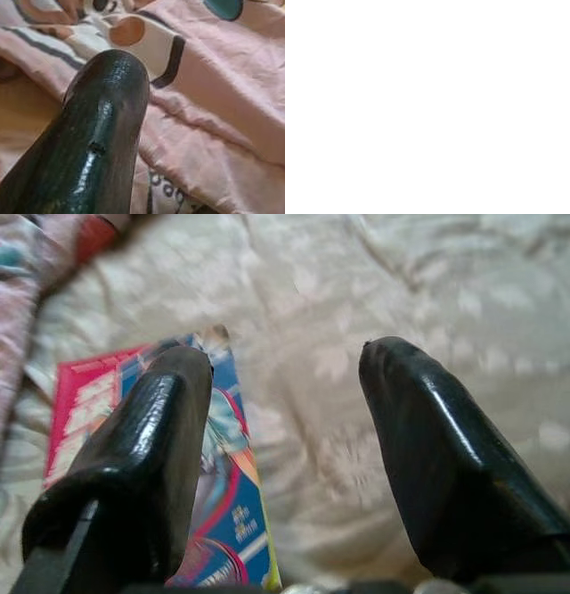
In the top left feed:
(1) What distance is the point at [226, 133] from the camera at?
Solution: The point at [226, 133] is at a depth of 0.324 m.
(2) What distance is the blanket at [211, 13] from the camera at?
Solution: The blanket at [211, 13] is at a depth of 0.413 m.
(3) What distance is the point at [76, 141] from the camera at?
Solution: The point at [76, 141] is at a depth of 0.069 m.
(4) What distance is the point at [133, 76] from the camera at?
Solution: The point at [133, 76] is at a depth of 0.099 m.
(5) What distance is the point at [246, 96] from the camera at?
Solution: The point at [246, 96] is at a depth of 0.332 m.
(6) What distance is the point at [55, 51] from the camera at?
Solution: The point at [55, 51] is at a depth of 0.309 m.
